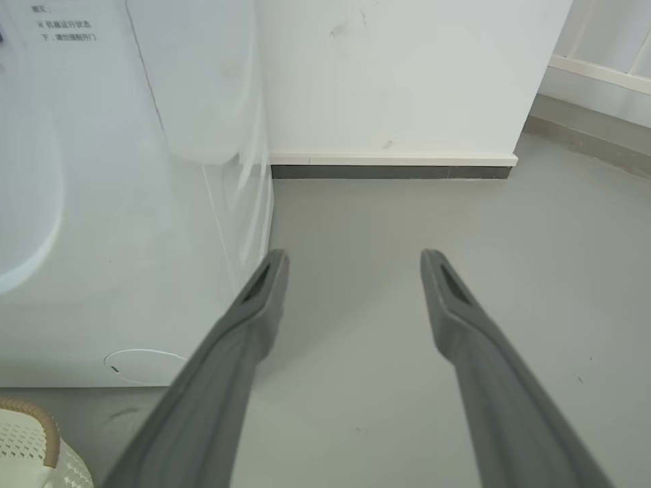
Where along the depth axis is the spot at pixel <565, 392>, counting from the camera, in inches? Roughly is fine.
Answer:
20 inches.
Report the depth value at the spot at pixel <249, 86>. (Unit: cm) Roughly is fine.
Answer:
58 centimetres.
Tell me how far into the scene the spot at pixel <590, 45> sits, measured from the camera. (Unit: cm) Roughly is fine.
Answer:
114 centimetres.
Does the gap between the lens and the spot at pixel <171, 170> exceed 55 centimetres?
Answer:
No.
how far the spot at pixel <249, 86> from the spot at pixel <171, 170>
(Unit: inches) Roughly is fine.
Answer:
15 inches.
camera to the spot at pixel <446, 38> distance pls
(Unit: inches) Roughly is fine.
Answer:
29 inches.
